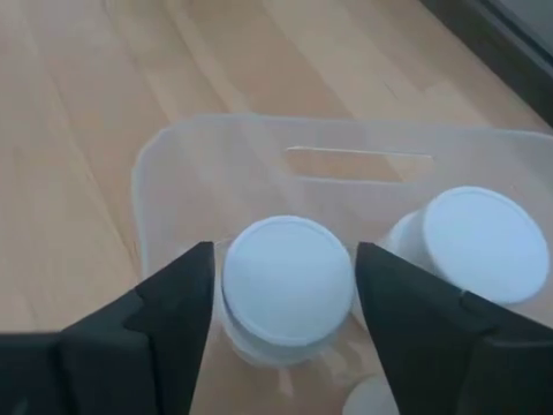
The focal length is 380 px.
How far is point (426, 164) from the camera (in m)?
0.200
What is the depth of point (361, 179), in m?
0.195
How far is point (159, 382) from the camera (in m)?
0.064
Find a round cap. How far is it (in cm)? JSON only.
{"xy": [288, 270], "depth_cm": 10.0}
